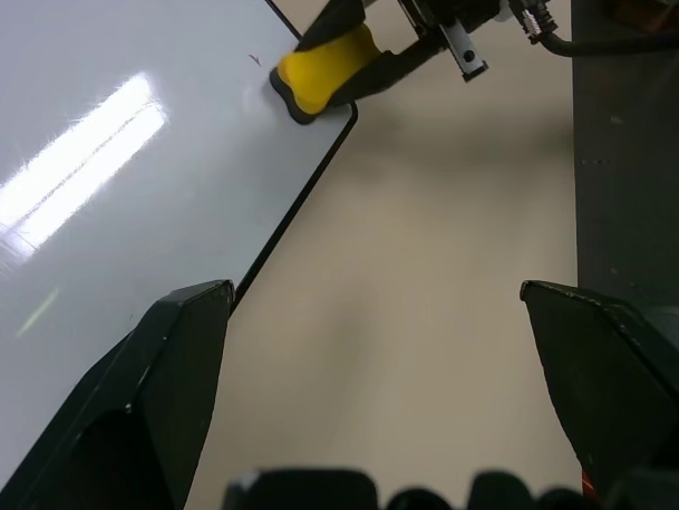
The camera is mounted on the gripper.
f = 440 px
**Which one is more in the foreground, the surface at (280, 473) or the surface at (379, 71)?**
The surface at (280, 473)

**Calculate the distance from the surface at (103, 239) to the surface at (357, 58). No need to be exact.**
15 cm

**How far into the scene is the surface at (304, 95), counting from the camera? No need to be exact.**
22 cm

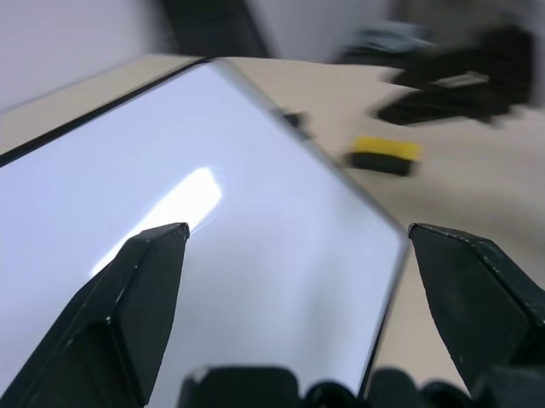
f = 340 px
**Which one is more in the foreground, the surface at (247, 28) or the surface at (384, 345)?**
The surface at (384, 345)

**Calculate the distance from the surface at (247, 28) to the surface at (486, 90). No need to be exact.**
79 cm

**How far into the scene is the surface at (366, 343), counting from the camera? No need to be exact.**
19 cm

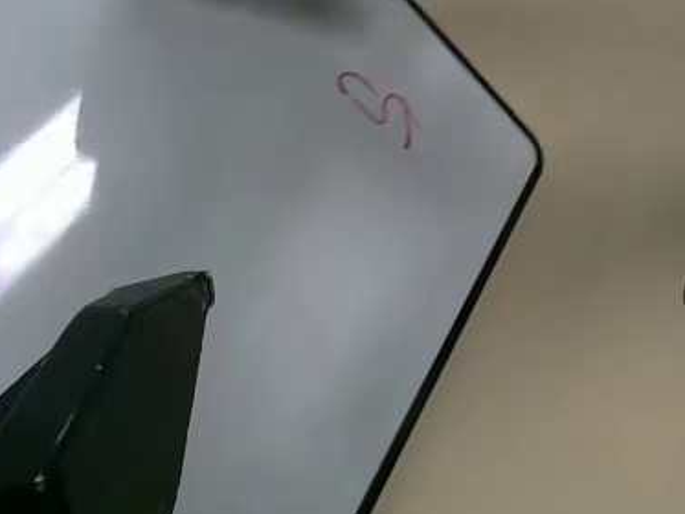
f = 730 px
**Which one is more in the foreground, the surface at (313, 476) or the surface at (505, 155)?**
The surface at (313, 476)

**Calculate the distance from the surface at (382, 96) to the surface at (298, 432). No need to be exact.**
13 cm

**How far into the scene is the surface at (206, 285), counting from the camera? No need to be exact.**
11 cm

